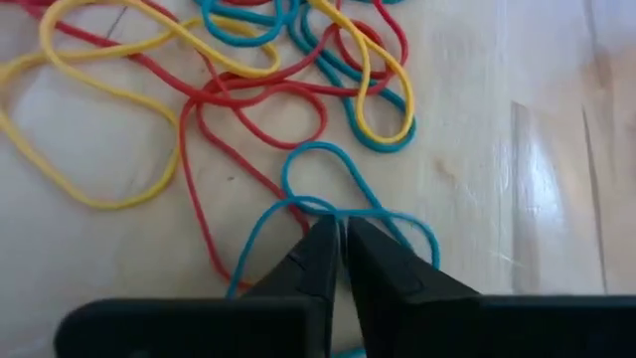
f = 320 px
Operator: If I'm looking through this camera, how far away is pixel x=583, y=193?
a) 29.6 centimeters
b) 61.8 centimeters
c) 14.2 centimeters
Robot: c
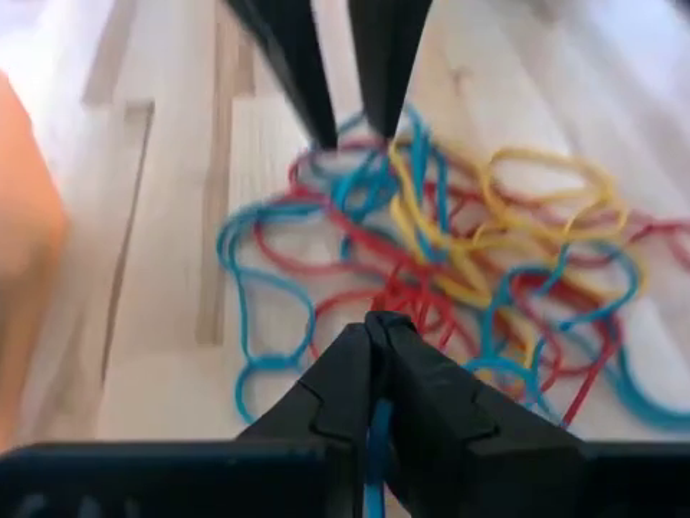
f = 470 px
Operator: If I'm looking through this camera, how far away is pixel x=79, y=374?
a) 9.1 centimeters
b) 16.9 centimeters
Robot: b
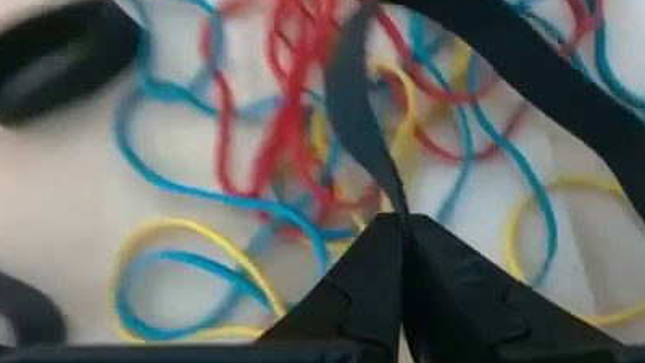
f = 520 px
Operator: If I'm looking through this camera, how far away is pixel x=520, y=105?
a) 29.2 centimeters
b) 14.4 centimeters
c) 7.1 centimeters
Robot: b
